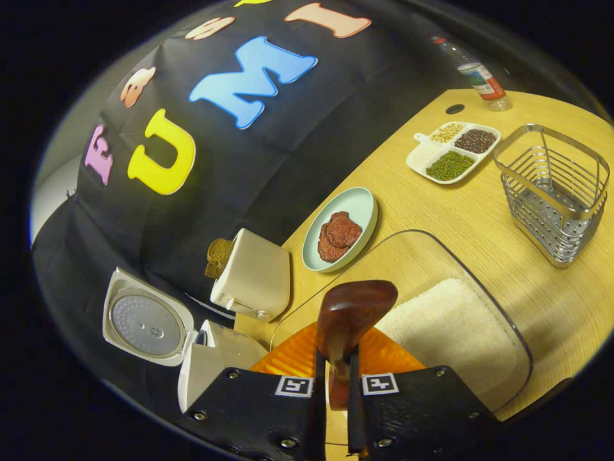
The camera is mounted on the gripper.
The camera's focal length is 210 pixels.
Is it the case that the point at <210, 352> is closer to the camera than the wooden spoon seen at <348, 320>?
Nope
Which is further off, the point at <334, 340> or the point at <258, 192>?
point at <258, 192>
Tell me the distance between the camera and the point at <349, 244>. (in cm) Leave out the unit.
35.0
The point at <208, 110> and the point at <421, 328>: which of them is farther from the lens?
point at <208, 110>
what is distance of the point at <462, 229> to the camera
(in cm) Leave out the unit.
19.7
How far is the wooden spoon seen at <348, 320> away from the point at <334, 340> in cm? Leave out the unit.
2.1
